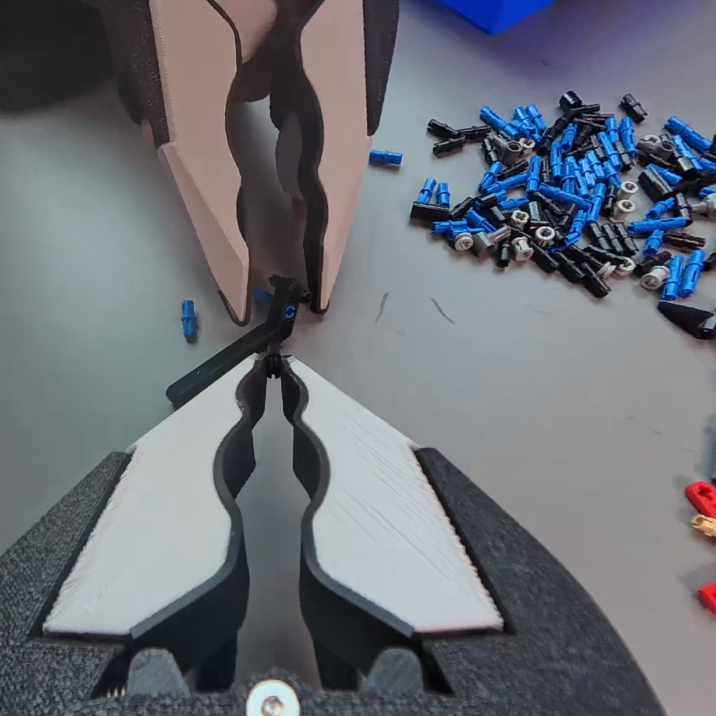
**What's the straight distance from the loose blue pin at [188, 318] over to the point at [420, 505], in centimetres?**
It's about 13.2 cm.

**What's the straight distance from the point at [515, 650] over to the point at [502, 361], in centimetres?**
It's about 14.7 cm.

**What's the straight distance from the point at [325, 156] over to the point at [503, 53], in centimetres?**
It's about 18.3 cm.

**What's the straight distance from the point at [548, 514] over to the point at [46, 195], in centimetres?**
It's about 25.2 cm.

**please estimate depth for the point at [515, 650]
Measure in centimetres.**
The depth is 6.2 cm.

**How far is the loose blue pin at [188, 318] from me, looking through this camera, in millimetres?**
Its depth is about 181 mm.

